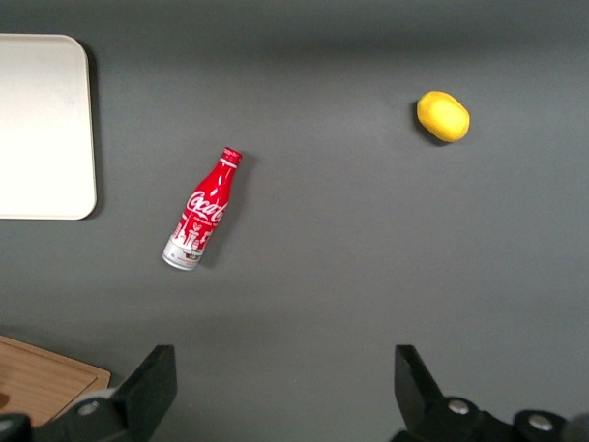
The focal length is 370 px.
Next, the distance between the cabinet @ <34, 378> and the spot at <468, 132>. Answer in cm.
Approximately 74.7 centimetres

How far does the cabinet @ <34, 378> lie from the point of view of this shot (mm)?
Approximately 551 millimetres

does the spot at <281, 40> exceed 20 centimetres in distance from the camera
Yes

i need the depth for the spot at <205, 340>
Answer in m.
Approximately 0.615 metres

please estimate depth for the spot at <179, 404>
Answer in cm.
Approximately 63.1 centimetres

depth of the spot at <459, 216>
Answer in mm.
Approximately 583 millimetres

